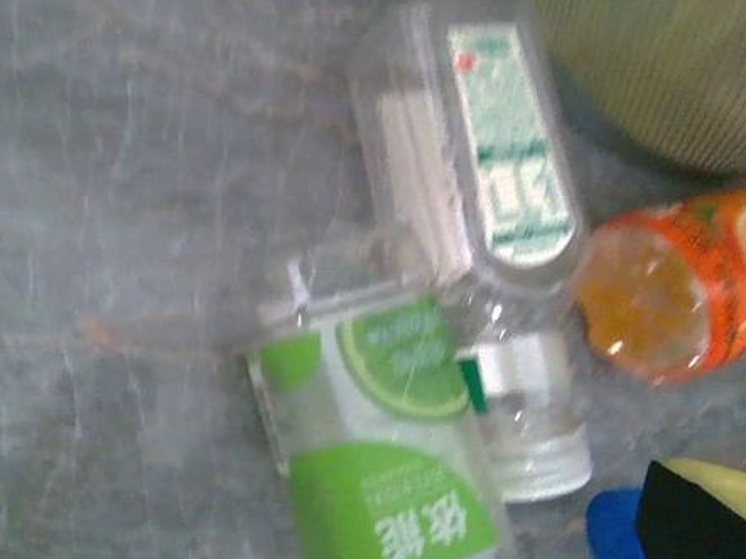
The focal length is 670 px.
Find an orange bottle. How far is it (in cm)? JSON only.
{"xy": [714, 276], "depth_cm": 21.8}
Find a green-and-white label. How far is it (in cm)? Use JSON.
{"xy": [512, 157], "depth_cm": 20.5}
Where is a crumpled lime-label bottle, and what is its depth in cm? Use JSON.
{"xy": [378, 478], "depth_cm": 17.8}
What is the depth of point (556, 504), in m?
0.252
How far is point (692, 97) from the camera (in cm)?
23.5
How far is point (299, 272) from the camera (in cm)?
20.1
